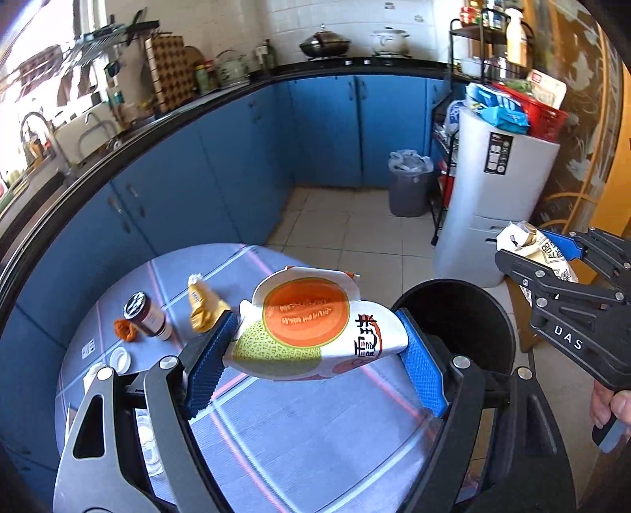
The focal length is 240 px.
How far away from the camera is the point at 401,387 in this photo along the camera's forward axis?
7.96 inches

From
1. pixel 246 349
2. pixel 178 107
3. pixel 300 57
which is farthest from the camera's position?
pixel 300 57

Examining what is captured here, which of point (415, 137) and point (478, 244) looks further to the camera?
point (415, 137)

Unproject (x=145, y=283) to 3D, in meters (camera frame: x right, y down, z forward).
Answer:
(-0.292, 0.051, 0.348)

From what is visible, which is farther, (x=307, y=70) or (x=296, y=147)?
(x=296, y=147)

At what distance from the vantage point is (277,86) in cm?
111.4

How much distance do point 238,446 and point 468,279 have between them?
1025 mm

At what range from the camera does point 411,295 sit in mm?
358

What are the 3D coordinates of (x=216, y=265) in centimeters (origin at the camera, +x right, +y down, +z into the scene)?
(-15.0, 1.7, 35.3)

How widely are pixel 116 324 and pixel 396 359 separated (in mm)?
390

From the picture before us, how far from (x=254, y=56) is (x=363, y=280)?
1569 mm

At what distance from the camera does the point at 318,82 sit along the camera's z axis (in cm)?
105.0

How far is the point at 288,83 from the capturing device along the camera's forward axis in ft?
3.57

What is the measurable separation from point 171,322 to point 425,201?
127.4cm

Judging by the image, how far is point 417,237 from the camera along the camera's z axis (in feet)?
3.83

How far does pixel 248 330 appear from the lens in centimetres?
9.9

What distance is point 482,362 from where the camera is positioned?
34.6 cm

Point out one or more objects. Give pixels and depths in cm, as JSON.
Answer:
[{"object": "melon-printed wrapper", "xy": [312, 328], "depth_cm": 9.9}, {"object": "round table", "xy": [316, 434], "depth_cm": 18.2}, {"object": "black bin", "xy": [462, 324], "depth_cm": 39.5}]
